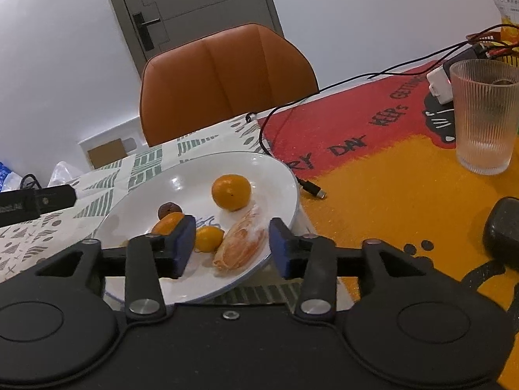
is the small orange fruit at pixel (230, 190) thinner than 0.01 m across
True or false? False
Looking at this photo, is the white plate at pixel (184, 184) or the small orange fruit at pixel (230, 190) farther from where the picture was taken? The white plate
